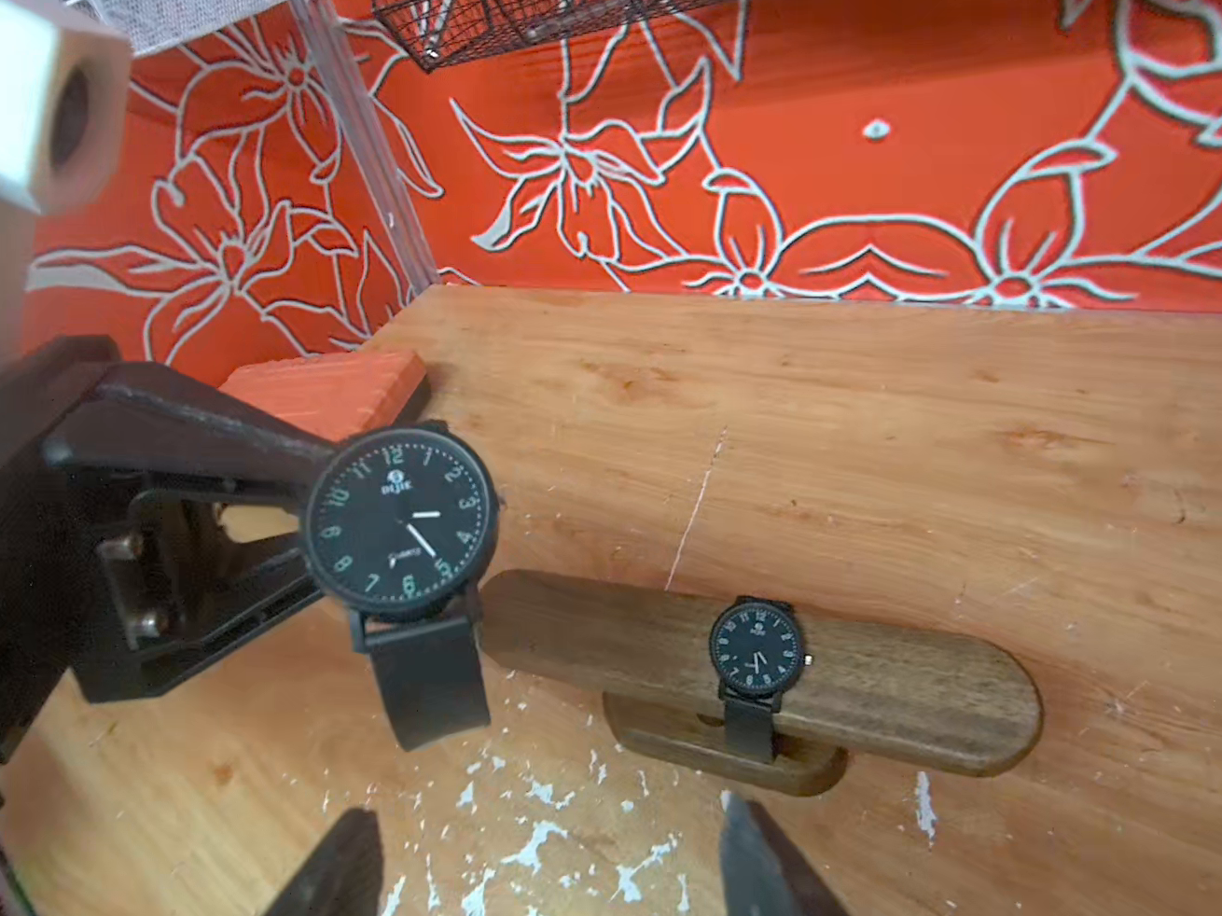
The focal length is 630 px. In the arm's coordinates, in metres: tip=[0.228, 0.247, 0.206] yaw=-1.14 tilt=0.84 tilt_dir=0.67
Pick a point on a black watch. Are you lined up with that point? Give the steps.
Black watch: pixel (756, 656)
Going straight down, the gripper lands at: (671, 763)
Offset right in the picture ≈ 0.037 m
Offset up in the picture ≈ 0.038 m
Picture right, in the arm's axes = (cos(yaw), sin(yaw)) = (cos(-1.14), sin(-1.14)) = (0.418, -0.909)
Picture up, in the arm's axes = (-sin(yaw), cos(yaw)) = (0.909, 0.418)
Move = offset right × picture right + offset up × picture up = 0.037 × (0.418, -0.909) + 0.038 × (0.909, 0.418) = (0.050, -0.018) m
Goal = tip + move = (0.228, 0.247) + (0.050, -0.018) = (0.278, 0.229) m
Length of the move = √(0.050² + (-0.018)²) = 0.053 m
Lined up (within 0.02 m)? 0.053 ≥ 0.02, so no
